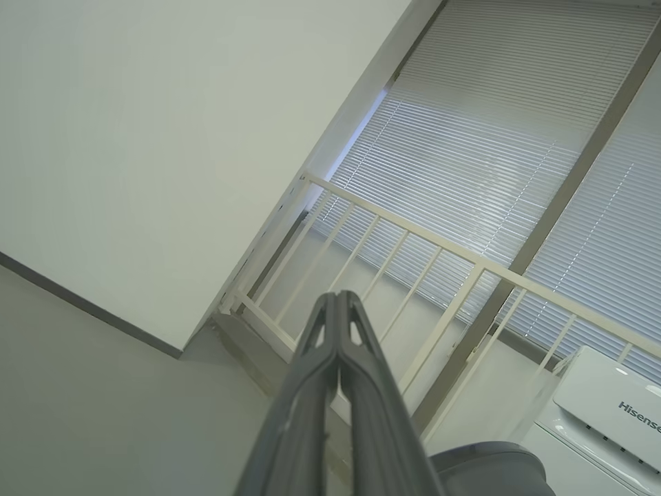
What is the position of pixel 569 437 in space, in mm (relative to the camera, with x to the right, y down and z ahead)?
(312, 248, 422)

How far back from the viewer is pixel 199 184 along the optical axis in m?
1.094

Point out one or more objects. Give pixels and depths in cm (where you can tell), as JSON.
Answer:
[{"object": "Hisense appliance", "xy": [650, 420], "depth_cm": 38.7}, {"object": "white railing", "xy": [478, 266]}]

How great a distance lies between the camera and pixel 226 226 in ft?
3.702

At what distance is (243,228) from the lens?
3.734 ft

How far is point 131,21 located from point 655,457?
1481mm

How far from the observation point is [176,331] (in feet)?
3.822

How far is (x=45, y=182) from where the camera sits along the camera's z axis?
1029mm

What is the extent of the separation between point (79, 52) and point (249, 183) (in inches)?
24.26

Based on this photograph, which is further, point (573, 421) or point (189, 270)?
point (189, 270)

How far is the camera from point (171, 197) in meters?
1.088

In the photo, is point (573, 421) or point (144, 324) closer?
point (573, 421)

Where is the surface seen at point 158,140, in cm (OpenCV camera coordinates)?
(-53.1, -33.4, 105.6)

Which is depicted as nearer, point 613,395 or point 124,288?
point 613,395

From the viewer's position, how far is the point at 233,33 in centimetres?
103.4

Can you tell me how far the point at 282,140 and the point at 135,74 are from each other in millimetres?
474

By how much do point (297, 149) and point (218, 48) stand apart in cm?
38.5

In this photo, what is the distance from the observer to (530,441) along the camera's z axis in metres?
0.444
